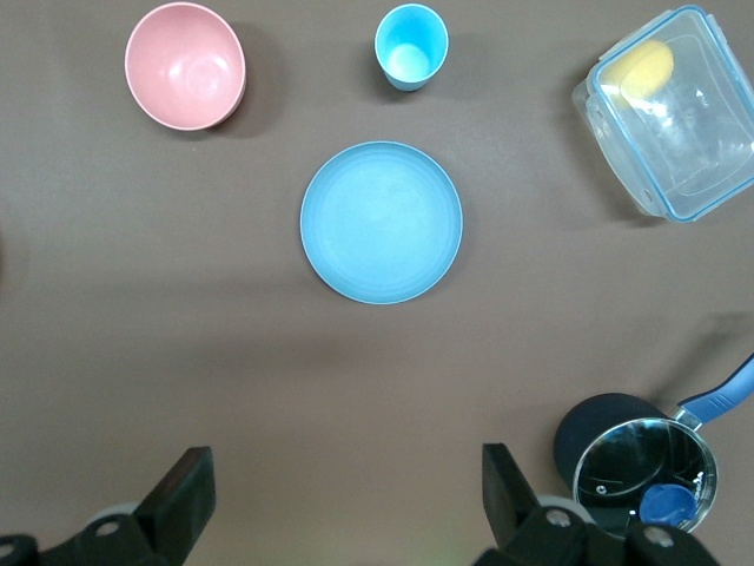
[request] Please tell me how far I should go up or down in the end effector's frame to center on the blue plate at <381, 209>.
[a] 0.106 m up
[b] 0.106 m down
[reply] a
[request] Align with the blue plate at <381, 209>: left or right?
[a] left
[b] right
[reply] b
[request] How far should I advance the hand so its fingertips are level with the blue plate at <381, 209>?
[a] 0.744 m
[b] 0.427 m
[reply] b
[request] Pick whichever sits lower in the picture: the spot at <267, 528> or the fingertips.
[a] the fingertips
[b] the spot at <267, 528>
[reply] b
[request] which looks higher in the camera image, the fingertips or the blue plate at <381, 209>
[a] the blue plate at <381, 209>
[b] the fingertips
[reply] a
